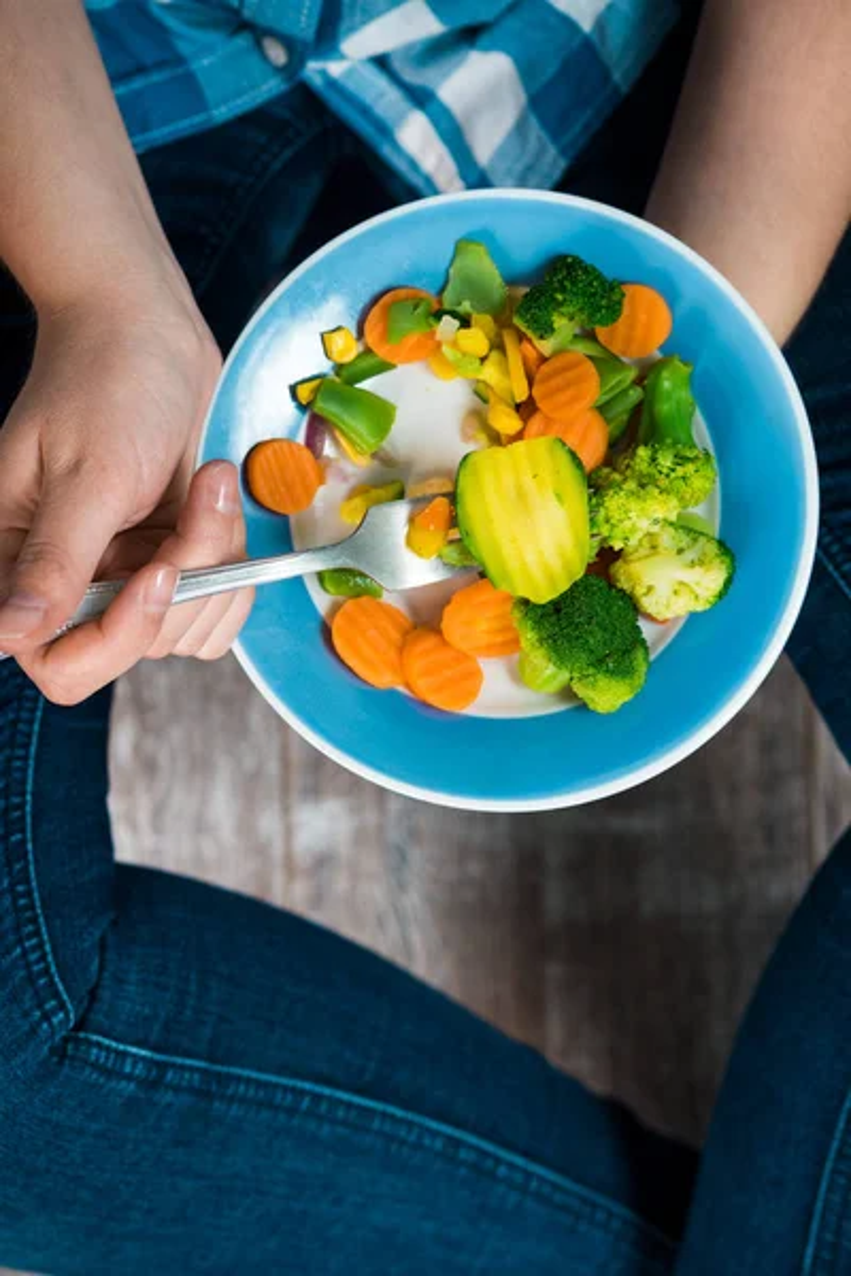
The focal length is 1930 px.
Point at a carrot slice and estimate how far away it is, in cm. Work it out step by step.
Pixel: (371, 641)
Endpoints: (354, 598), (390, 685)
Size in pixels = √((390 - 354)² + (685 - 598)²) = 94 px
Physical size ≈ 3.1 cm
Distance = focal length · physical size / size in pixels = 1930 · 3.1 / 94 = 63.6 cm
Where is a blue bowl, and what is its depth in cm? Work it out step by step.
Pixel: (747, 511)
Endpoints: (513, 192), (556, 804)
Size in pixels = √((556 - 513)² + (804 - 192)²) = 614 px
Physical size ≈ 20.1 cm
Distance = focal length · physical size / size in pixels = 1930 · 20.1 / 614 = 63.2 cm
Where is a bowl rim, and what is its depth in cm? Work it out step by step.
Pixel: (794, 592)
Endpoints: (556, 192), (573, 804)
Size in pixels = √((573 - 556)² + (804 - 192)²) = 612 px
Physical size ≈ 19.7 cm
Distance = focal length · physical size / size in pixels = 1930 · 19.7 / 612 = 62.1 cm
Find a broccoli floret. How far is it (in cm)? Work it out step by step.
Pixel: (583, 645)
Endpoints: (513, 609), (645, 675)
Size in pixels = √((645 - 513)² + (675 - 609)²) = 148 px
Physical size ≈ 4.7 cm
Distance = focal length · physical size / size in pixels = 1930 · 4.7 / 148 = 61.3 cm
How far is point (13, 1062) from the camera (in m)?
0.638
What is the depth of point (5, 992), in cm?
63.7
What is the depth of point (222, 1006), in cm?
67.9
